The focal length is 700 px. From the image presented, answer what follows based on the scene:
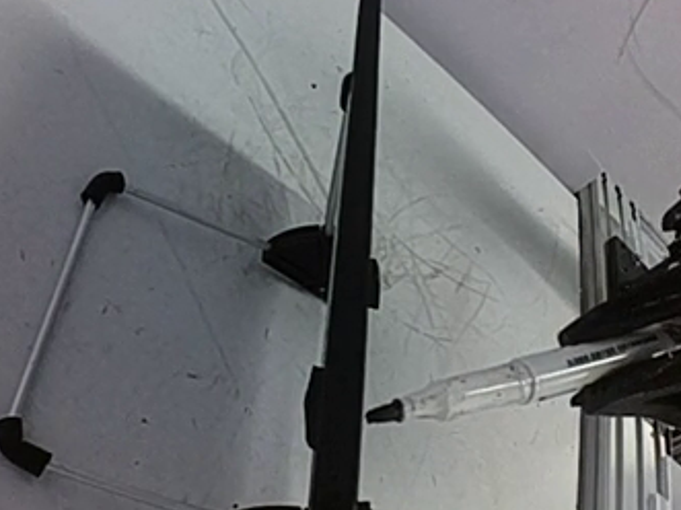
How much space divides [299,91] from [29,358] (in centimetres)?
30.3

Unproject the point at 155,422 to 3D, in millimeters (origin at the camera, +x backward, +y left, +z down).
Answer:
(-292, 80, 74)

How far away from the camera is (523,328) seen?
0.53 metres

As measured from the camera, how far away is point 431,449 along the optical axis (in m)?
0.39

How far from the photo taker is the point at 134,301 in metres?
0.32

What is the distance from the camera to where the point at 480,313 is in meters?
0.50

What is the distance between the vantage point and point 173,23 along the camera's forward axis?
1.481 feet

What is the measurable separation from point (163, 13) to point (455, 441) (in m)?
0.34

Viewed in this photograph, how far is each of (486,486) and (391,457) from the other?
76 mm

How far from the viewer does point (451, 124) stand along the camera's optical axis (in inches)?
25.06

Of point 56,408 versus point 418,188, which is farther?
point 418,188

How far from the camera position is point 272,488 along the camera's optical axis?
31.2cm

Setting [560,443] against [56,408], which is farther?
[560,443]

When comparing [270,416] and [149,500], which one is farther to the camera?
[270,416]

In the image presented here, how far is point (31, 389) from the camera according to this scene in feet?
0.86

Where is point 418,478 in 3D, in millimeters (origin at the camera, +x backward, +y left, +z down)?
(-375, -43, 124)

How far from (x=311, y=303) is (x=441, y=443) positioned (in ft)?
0.37
